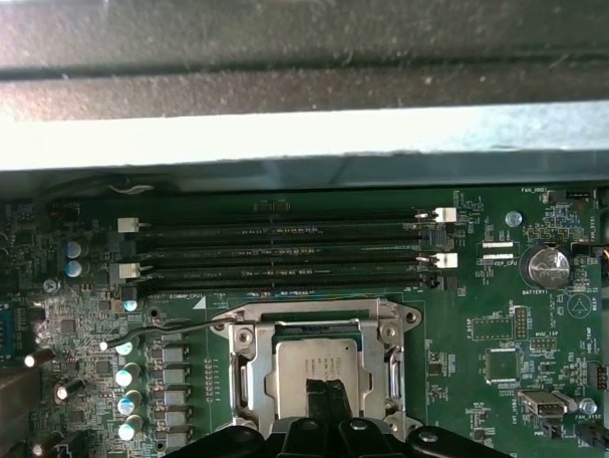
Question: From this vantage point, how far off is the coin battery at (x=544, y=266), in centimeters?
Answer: 19 cm.

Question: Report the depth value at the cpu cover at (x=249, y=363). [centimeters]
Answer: 19 cm.

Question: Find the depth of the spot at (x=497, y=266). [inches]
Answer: 8 in.

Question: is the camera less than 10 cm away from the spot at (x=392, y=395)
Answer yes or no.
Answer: No.

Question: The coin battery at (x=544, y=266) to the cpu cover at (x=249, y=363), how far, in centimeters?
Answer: 15 cm.

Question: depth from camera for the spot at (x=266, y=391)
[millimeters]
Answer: 187 mm.

